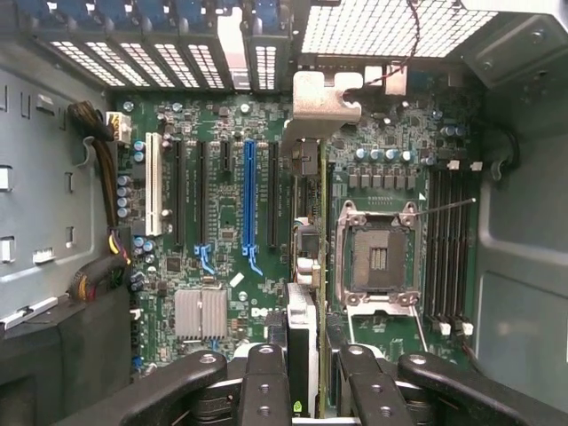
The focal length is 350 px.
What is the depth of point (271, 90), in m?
0.293
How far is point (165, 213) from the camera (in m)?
0.293
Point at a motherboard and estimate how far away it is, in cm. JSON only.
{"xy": [222, 216], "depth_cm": 30.6}
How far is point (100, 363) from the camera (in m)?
0.237
